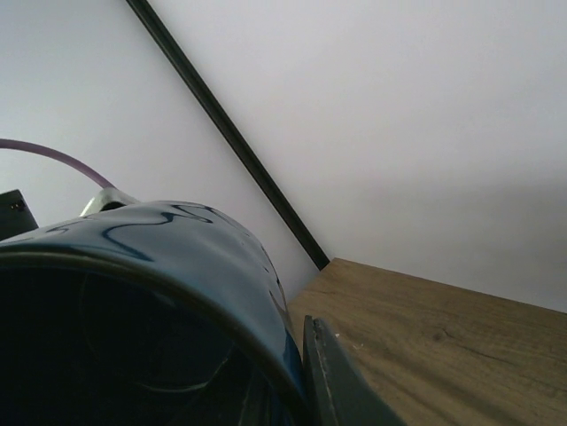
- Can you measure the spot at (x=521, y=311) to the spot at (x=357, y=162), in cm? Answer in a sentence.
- The spot at (x=521, y=311) and the spot at (x=357, y=162) are 28.8 centimetres apart.
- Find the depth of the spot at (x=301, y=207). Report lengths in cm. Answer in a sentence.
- The depth of the spot at (x=301, y=207) is 80.1 centimetres.
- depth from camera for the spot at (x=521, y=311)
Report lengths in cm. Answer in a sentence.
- The camera sees the spot at (x=521, y=311) at a depth of 42.8 centimetres.
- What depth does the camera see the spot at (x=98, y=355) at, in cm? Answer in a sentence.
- Along the camera's viewing axis, the spot at (x=98, y=355) is 12.4 centimetres out.
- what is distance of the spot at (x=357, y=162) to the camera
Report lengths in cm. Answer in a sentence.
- The spot at (x=357, y=162) has a depth from the camera of 52.2 centimetres.
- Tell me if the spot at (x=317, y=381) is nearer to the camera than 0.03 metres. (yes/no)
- No.
